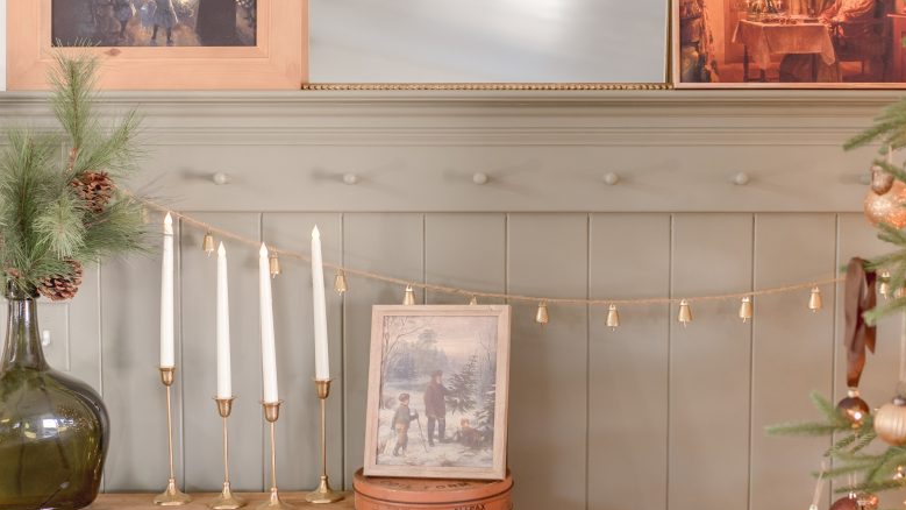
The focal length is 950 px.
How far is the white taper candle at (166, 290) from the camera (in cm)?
149.8
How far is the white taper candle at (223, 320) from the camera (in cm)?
148.2
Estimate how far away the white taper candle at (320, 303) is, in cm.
147.1
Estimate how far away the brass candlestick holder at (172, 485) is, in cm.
152.1
